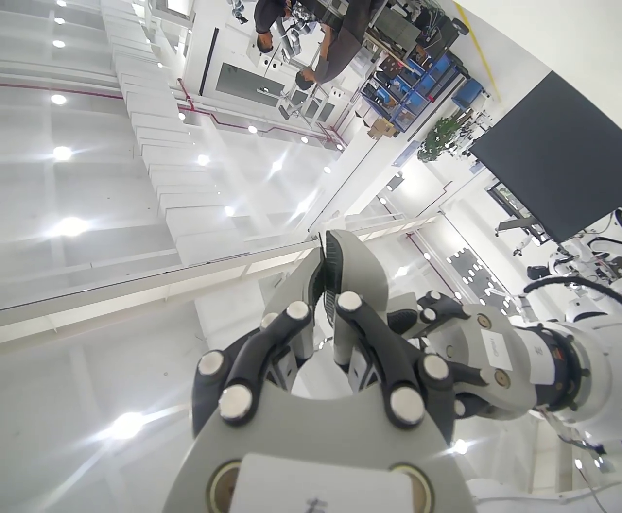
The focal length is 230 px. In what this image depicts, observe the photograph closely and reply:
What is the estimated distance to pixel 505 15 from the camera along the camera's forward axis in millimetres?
348

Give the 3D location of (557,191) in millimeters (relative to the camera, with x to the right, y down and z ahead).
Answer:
(1249, -257, 1125)

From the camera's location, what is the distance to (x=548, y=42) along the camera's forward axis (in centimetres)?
32.1

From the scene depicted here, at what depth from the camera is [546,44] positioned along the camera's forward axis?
0.331 meters

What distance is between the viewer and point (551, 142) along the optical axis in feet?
3.605

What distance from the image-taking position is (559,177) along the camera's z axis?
1107 millimetres

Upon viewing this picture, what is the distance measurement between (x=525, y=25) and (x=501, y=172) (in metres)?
1.195

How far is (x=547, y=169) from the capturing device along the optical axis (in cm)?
113.7

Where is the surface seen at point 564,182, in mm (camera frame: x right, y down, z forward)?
(1259, -298, 1095)

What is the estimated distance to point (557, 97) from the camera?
1037mm

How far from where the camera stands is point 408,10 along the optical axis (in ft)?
10.149
